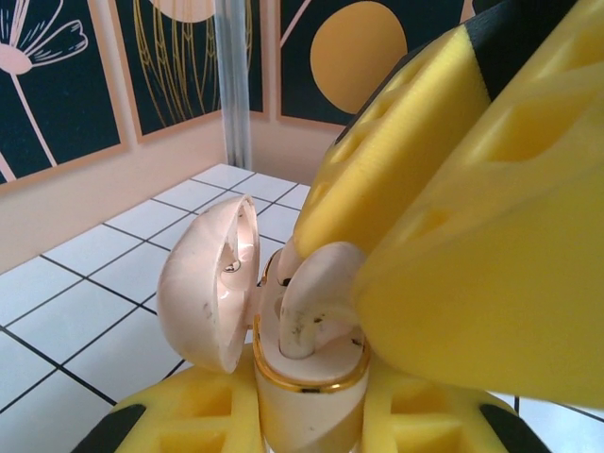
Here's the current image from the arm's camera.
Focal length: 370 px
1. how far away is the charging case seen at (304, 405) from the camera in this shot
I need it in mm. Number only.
61
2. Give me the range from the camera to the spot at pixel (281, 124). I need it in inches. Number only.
30.3
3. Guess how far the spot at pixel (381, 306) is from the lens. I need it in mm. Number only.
45
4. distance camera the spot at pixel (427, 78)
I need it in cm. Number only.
7.9
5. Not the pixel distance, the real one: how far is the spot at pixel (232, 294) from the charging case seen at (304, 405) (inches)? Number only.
1.0
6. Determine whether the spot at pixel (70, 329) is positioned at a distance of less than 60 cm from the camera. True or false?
true
